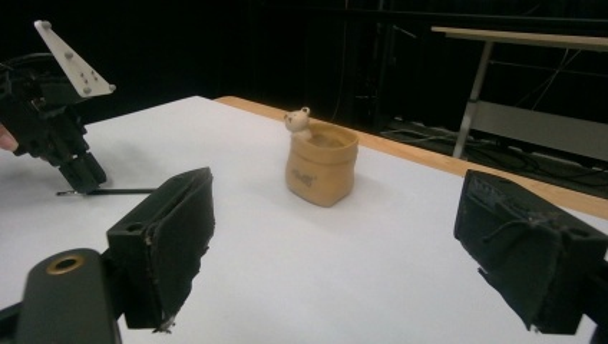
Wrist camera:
What is the direct line distance between the tan cup at 320,168 and the spot at 410,42, in meters?
=> 2.03
I'd like the distance from the camera to the spot at 274,232. Answer in meters.
=> 0.33
Find out if the spot at 109,48 is farther than 0.5 m from the camera
Return a boolean.
=> True
Is the tan cup at 320,168 nearer than 0.16 m to the camera or not? Return a boolean.
=> False
From the camera's point of view, how much farther is the spot at 410,42 than the spot at 459,224, in meters?
=> 1.95
Taking depth into account, what's the distance between the spot at 333,98 and the spot at 274,232, in meters?
=> 1.43
